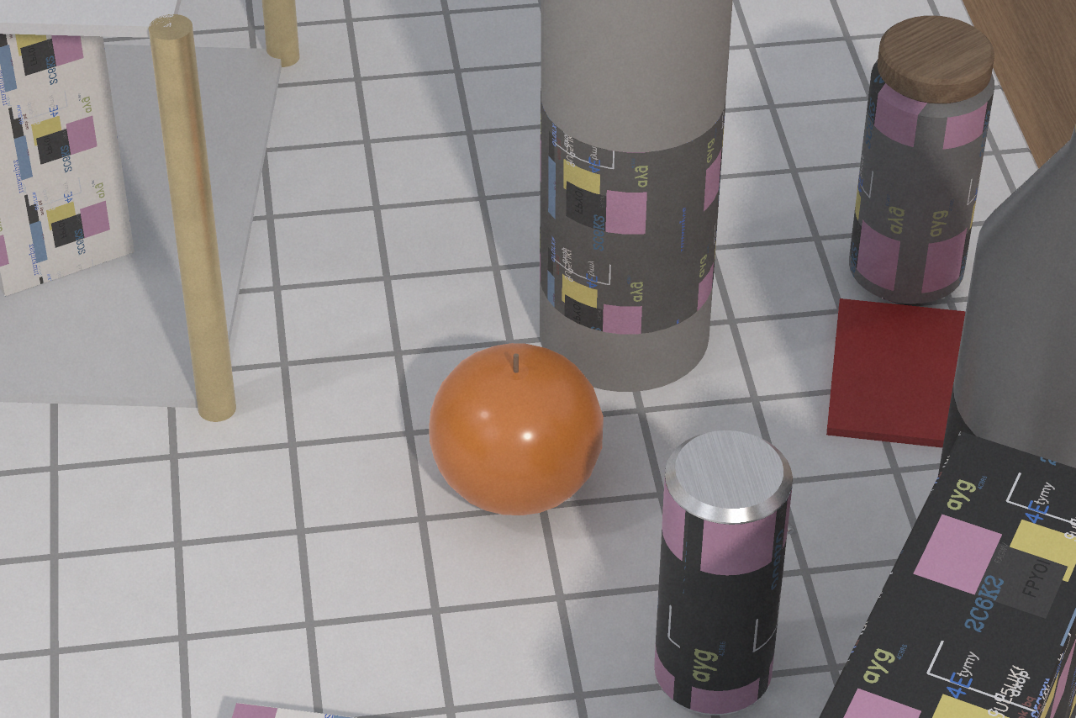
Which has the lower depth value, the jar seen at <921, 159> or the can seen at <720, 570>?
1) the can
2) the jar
1
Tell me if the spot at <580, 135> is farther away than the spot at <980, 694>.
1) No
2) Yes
2
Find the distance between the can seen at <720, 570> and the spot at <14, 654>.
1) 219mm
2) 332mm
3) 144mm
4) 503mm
2
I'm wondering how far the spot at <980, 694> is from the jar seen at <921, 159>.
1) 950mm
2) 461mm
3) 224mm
2
